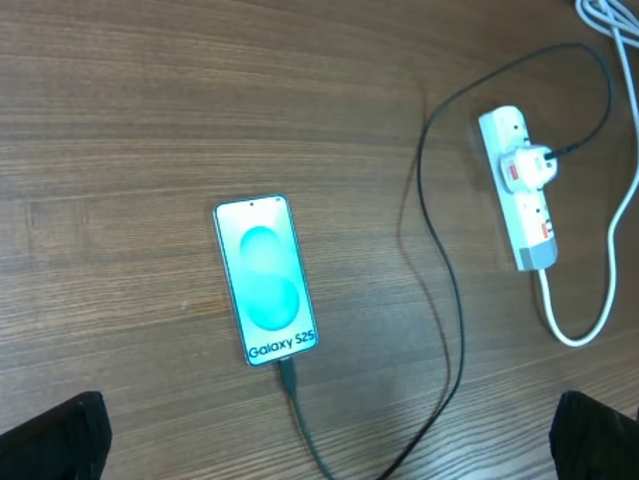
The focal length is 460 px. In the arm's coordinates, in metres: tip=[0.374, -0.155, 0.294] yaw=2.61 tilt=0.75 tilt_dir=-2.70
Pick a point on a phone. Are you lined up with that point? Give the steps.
Phone: at (254, 220)
Going straight down, the gripper lands at: (153, 341)
Offset right in the picture ~ 0.078 m
Offset up in the picture ~ 0.108 m
Picture right, in the arm's axes = (cos(yaw), sin(yaw)) = (cos(2.61), sin(2.61)) = (-0.862, 0.507)
Picture up, in the arm's axes = (-sin(yaw), cos(yaw)) = (-0.507, -0.862)
Move = offset right * picture right + offset up * picture up = 0.078 * (-0.862, 0.507) + 0.108 * (-0.507, -0.862) = (-0.122, -0.054) m
Target = tip + move = (0.374, -0.155) + (-0.122, -0.054) = (0.252, -0.209) m
Length of the move = sqrt((-0.122)**2 + (-0.054)**2) = 0.133 m
Lined up (within 0.02 m)? 0.133 >= 0.02, so no
